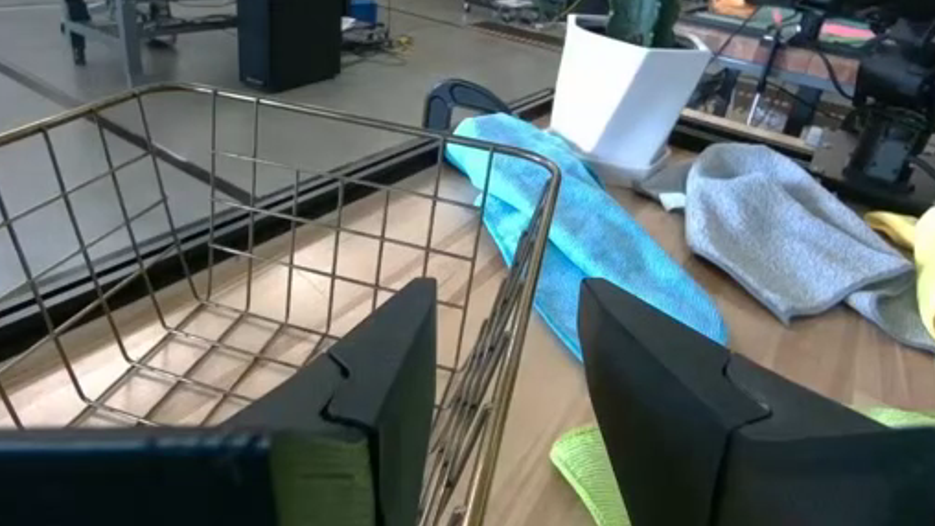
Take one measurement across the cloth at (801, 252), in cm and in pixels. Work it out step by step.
Actual size ≈ 22.0 cm
Edge pixels: (687, 162), (925, 349)
Apparent size = √((925 - 687)² + (349 - 162)²) = 303 px
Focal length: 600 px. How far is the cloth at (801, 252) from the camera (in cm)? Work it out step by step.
Depth = focal length · actual size / apparent size = 600 · 22.0 / 303 = 43.6 cm
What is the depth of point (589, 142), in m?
0.568
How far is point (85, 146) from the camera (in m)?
2.444
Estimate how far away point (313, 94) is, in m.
3.148
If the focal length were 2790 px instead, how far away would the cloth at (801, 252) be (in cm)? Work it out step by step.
Depth = focal length · actual size / apparent size = 2790 · 22.0 / 303 = 202.6 cm
